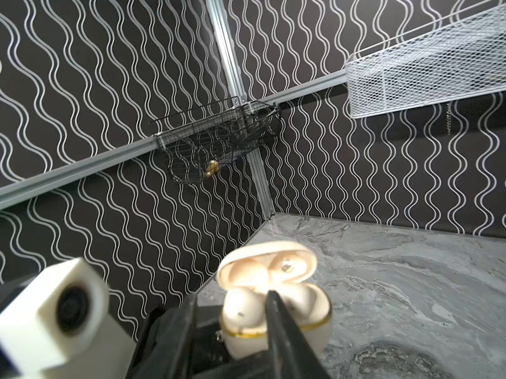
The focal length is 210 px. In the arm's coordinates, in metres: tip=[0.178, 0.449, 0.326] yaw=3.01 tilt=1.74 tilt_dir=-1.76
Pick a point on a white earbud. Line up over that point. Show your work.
White earbud: pixel (243, 312)
Spot straight below the gripper: (235, 320)
Gap right in the image ≈ 0.005 m
Gap up in the image ≈ 0.002 m
Image right, in the arm's axes = (cos(yaw), sin(yaw)) = (cos(3.01), sin(3.01)) = (-0.991, 0.131)
Image up, in the arm's axes = (-sin(yaw), cos(yaw)) = (-0.131, -0.991)
Move = gap right × image right + gap up × image up = 0.005 × (-0.991, 0.131) + 0.002 × (-0.131, -0.991) = (-0.005, -0.001) m
New position = tip + move = (0.178, 0.449) + (-0.005, -0.001) = (0.173, 0.448) m
Distance to move = √((-0.005)² + (-0.001)²) = 0.005 m
Lined up to begin with (within 0.02 m)? 0.005 < 0.02, so yes
